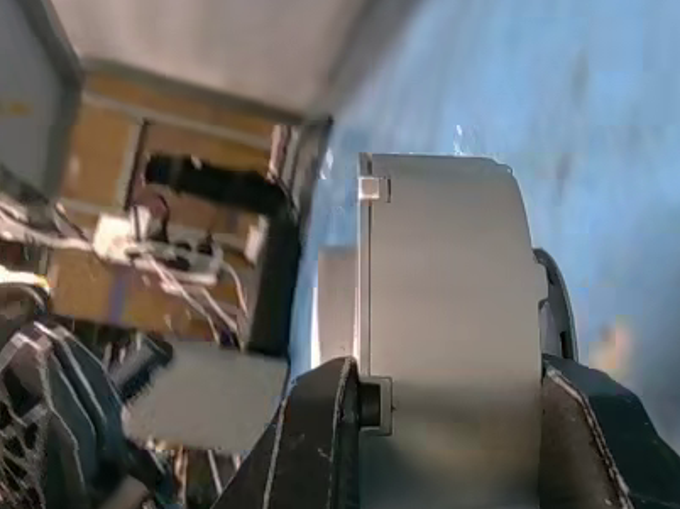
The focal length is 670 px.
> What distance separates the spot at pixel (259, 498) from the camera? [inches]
2.6 inches
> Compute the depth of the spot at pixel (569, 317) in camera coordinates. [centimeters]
11.0 centimeters
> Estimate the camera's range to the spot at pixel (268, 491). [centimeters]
6.8 centimeters
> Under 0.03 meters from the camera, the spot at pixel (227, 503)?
Nope
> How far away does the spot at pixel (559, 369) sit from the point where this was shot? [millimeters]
84 millimeters
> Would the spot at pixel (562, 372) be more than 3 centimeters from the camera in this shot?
Yep
